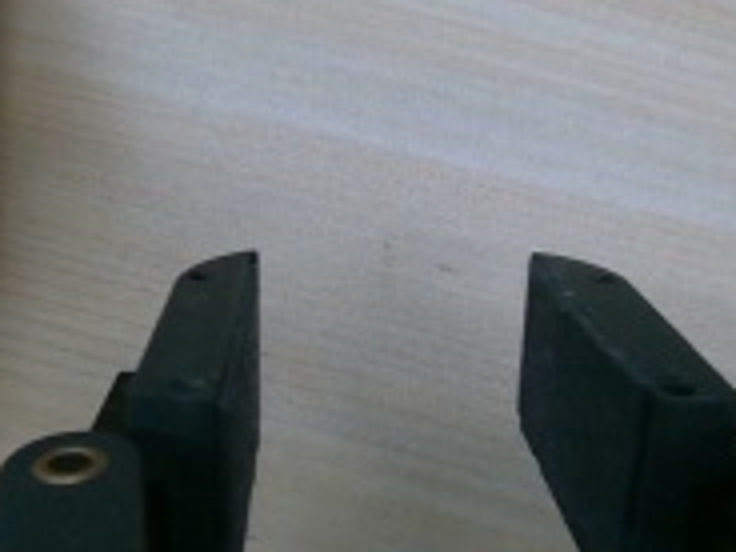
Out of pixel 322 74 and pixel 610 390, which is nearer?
pixel 610 390

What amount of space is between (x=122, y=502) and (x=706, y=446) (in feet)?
0.156

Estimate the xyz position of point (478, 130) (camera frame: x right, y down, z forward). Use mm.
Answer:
(19, -25, 151)

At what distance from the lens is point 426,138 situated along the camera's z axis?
15.1 centimetres

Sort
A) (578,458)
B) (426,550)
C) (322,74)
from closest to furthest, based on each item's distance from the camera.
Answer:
(578,458)
(426,550)
(322,74)

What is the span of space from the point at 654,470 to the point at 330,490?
7.1 centimetres

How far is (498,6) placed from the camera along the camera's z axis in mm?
157

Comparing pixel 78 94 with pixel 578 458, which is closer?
pixel 578 458

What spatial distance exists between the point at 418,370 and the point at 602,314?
5.6 centimetres

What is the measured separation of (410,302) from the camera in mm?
144

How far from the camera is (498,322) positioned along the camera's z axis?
0.469 ft

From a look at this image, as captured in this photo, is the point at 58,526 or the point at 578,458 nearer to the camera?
the point at 58,526

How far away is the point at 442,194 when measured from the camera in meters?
0.149

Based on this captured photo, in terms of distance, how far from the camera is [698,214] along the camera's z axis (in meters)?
0.148

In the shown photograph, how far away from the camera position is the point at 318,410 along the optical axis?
140mm

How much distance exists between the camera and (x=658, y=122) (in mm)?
152

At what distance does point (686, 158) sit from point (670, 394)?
8.6 centimetres

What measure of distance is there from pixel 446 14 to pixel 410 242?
43 millimetres

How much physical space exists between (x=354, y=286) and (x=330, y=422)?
23 mm

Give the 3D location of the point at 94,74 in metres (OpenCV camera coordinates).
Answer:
(-0.050, -0.037, 0.155)

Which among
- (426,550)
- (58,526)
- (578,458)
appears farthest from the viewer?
(426,550)

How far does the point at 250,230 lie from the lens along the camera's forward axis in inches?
5.80

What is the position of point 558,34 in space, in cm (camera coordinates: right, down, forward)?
(3.4, -4.3, 15.6)
